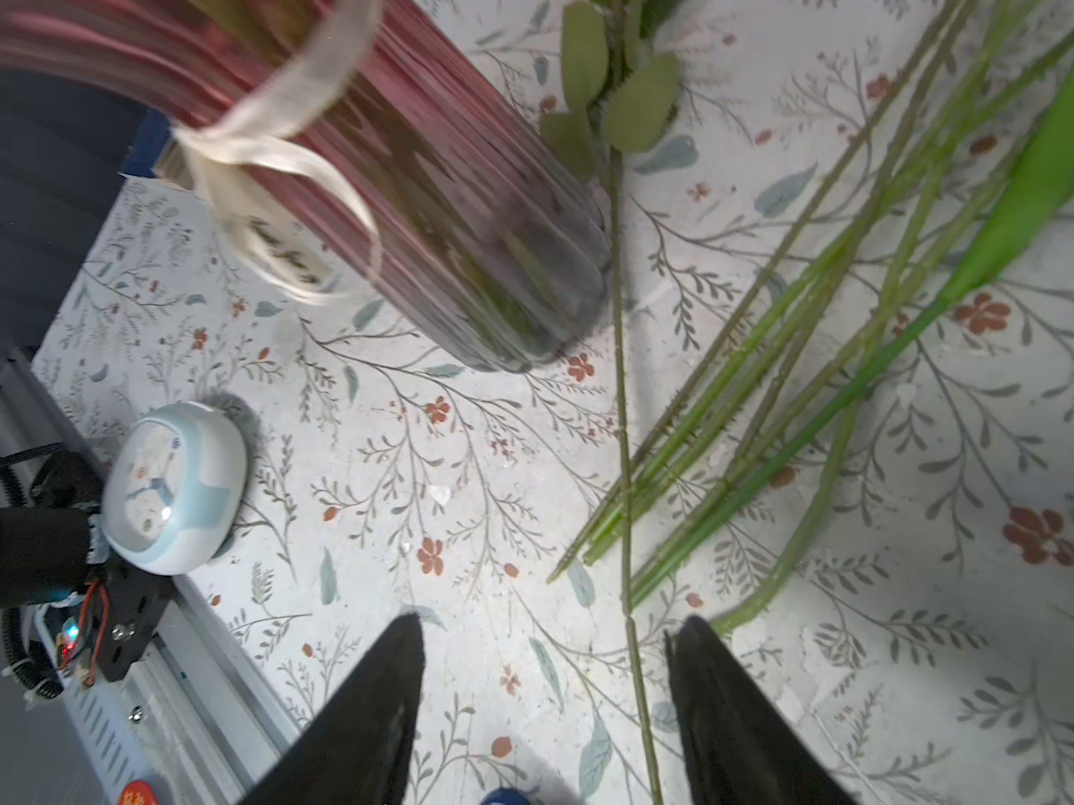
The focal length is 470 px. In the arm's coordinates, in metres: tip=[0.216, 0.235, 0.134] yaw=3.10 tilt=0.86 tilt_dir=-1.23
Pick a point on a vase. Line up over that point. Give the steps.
Vase: pixel (496, 253)
Going straight down, the gripper lands at: (656, 584)
Gap right in the picture ≈ -0.033 m
Gap up in the picture ≈ 0.110 m
Picture right, in the arm's axes = (cos(yaw), sin(yaw)) = (cos(3.10), sin(3.10)) = (-0.999, 0.042)
Picture up, in the arm's axes = (-sin(yaw), cos(yaw)) = (-0.042, -0.999)
Move = gap right × picture right + gap up × picture up = -0.033 × (-0.999, 0.042) + 0.110 × (-0.042, -0.999) = (0.028, -0.111) m
Target = tip + move = (0.216, 0.235) + (0.028, -0.111) = (0.244, 0.124) m
Distance to move = √(0.028² + (-0.111)²) = 0.114 m
Lined up already (within 0.02 m)? 0.114 ≥ 0.02, so no
